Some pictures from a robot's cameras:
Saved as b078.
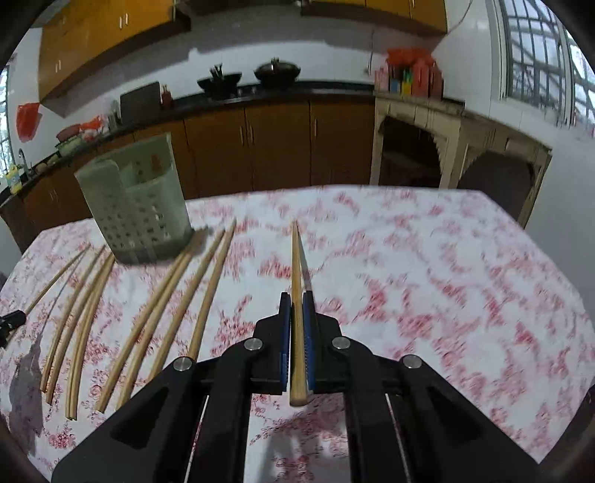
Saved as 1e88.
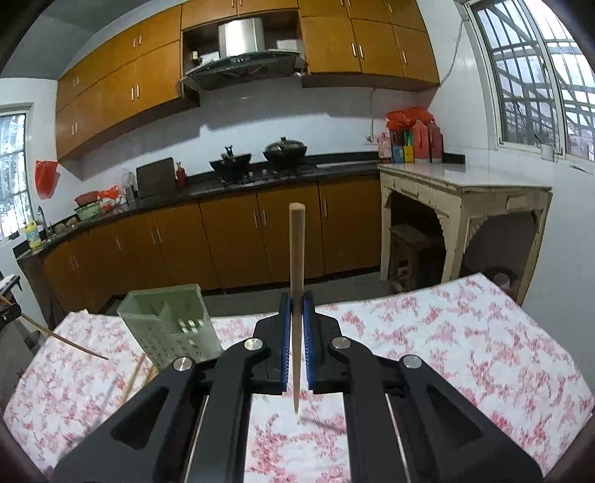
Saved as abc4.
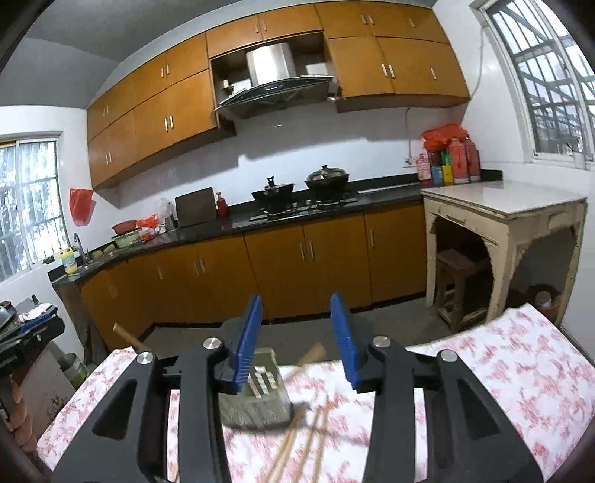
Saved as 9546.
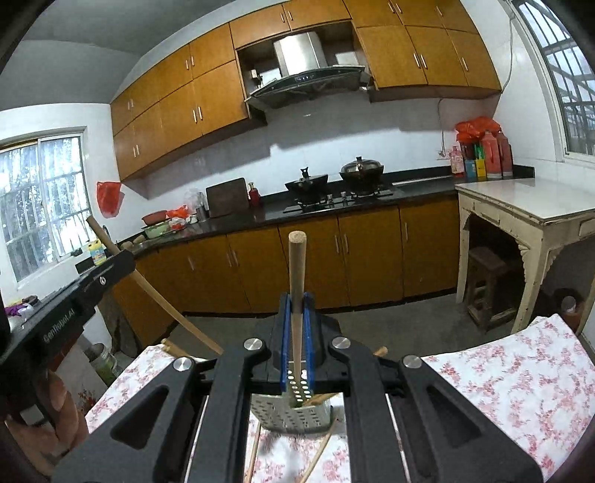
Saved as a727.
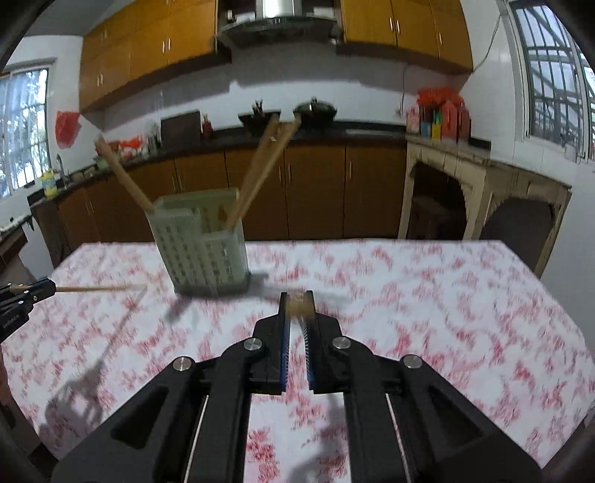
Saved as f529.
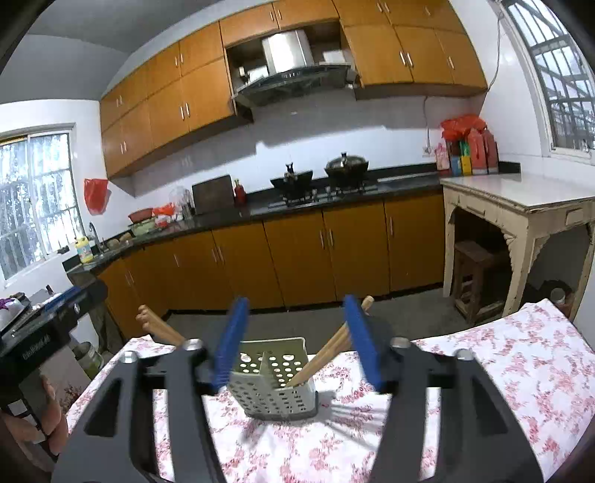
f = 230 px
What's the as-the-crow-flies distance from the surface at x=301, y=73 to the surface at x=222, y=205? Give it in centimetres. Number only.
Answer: 129.3
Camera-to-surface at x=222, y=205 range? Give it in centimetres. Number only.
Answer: 196.6
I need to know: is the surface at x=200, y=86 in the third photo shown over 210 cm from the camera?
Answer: Nope.
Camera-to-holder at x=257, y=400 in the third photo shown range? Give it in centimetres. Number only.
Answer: 25.4
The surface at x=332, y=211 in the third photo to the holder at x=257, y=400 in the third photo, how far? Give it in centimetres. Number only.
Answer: 118.5
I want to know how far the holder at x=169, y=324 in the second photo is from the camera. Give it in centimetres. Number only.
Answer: 29.1
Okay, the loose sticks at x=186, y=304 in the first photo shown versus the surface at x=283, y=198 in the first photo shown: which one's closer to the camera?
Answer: loose sticks at x=186, y=304 in the first photo shown
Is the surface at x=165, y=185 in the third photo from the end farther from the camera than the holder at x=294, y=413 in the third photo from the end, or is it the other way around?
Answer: surface at x=165, y=185 in the third photo from the end
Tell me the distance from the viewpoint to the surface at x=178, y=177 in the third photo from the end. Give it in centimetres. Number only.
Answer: 210.2
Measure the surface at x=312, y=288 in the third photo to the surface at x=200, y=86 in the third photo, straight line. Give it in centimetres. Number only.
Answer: 170.7
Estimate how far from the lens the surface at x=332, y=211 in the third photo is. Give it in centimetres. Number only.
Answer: 133.9
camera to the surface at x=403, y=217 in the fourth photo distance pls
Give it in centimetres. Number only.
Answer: 125.7
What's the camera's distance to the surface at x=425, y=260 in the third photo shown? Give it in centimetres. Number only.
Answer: 137.5
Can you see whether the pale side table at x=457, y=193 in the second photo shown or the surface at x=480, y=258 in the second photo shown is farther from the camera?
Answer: surface at x=480, y=258 in the second photo shown
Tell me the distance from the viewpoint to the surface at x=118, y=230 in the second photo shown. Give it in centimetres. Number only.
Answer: 134.5
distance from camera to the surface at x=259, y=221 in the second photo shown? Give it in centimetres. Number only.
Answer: 142.1
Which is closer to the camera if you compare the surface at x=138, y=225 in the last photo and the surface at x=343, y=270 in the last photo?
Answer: surface at x=343, y=270 in the last photo
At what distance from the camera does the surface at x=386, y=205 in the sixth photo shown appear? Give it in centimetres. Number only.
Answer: 128.5
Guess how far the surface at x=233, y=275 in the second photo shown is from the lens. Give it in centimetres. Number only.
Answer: 155.7
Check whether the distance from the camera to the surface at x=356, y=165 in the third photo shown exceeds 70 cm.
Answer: Yep.
